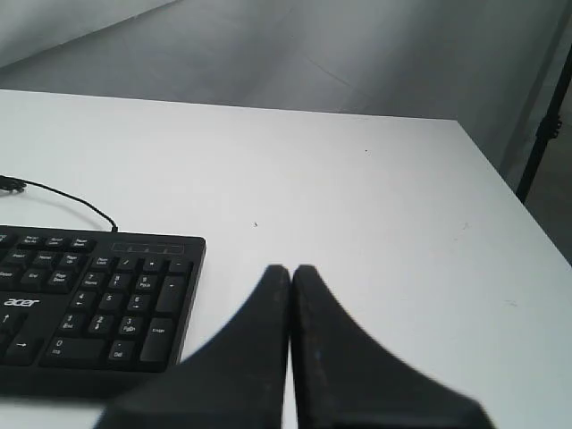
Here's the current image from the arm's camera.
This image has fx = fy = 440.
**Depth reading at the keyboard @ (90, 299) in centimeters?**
31.2cm

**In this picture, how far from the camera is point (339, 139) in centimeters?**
62.1cm

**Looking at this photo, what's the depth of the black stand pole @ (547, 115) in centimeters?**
91.1cm

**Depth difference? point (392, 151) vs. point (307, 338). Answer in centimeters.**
52.4cm

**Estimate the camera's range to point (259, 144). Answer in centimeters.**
58.5cm

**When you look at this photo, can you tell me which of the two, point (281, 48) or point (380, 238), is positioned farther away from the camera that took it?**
point (281, 48)

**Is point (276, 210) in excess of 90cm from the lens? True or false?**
false

